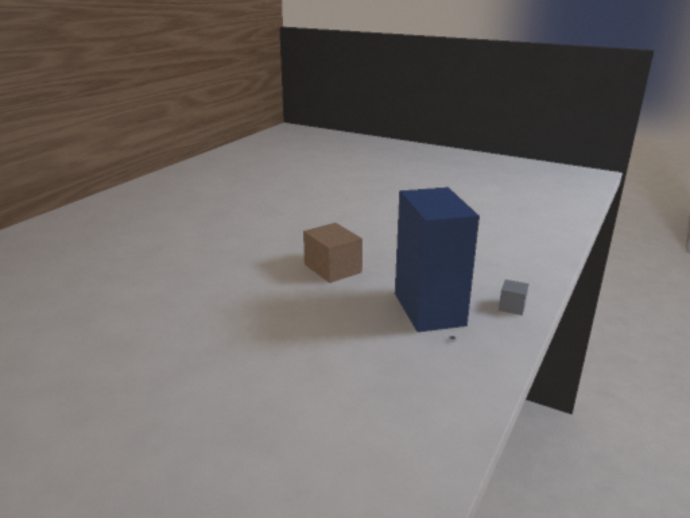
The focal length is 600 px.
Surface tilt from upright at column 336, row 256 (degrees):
0
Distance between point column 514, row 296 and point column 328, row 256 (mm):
301
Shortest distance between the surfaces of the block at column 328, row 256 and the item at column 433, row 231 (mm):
89
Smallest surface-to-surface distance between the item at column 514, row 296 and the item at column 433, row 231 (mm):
65
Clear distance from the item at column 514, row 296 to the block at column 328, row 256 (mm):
240
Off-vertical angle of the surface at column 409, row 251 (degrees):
0
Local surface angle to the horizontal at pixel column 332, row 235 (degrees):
0
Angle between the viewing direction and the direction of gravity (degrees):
63
